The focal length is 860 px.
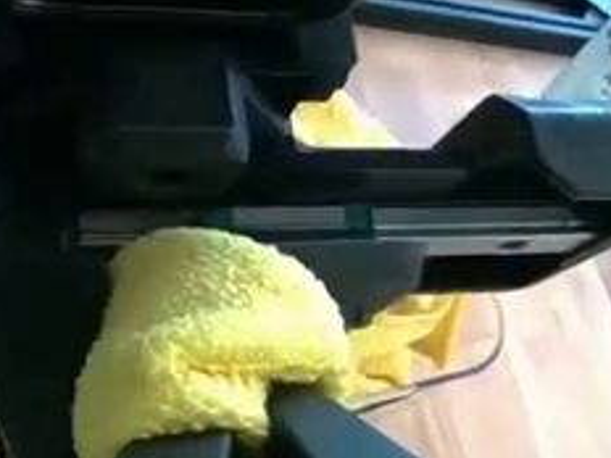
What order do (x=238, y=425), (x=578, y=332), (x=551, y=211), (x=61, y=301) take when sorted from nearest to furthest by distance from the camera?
(x=238, y=425), (x=61, y=301), (x=551, y=211), (x=578, y=332)

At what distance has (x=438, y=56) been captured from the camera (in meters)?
0.62

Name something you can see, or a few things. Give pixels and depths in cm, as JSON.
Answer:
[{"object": "yellow towel", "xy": [209, 377], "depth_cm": 9.2}]

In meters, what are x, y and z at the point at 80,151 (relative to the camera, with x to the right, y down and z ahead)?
(-0.033, -0.011, 0.123)

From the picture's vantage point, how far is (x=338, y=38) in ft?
0.49

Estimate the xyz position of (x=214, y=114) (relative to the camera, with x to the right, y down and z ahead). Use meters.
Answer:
(-0.014, -0.017, 0.128)

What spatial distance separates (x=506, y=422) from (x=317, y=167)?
1.187 ft

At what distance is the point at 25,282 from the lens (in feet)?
0.38

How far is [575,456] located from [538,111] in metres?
0.38

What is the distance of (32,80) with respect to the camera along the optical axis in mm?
124

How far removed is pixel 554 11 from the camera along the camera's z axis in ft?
2.27

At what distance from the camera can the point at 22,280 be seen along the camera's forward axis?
115mm

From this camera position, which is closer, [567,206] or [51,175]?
[51,175]

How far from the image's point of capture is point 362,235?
0.475ft

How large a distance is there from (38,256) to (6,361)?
0.02 meters

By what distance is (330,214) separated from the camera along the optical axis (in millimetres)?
144

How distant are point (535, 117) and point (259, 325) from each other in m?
0.07

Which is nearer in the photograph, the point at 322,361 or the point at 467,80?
the point at 322,361
